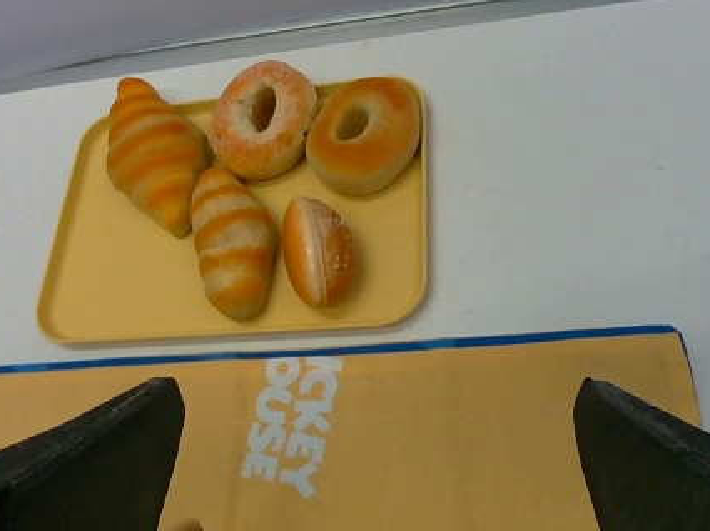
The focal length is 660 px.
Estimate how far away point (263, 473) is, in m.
0.428
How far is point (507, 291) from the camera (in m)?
0.448
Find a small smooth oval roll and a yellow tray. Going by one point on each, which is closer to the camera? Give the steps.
Small smooth oval roll: at (319, 251), depth ≈ 43.6 cm
Yellow tray: at (71, 304), depth ≈ 51.9 cm
Compare the depths: 43.6 < 51.9
Closer to the camera: small smooth oval roll
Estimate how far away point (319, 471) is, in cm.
42.1
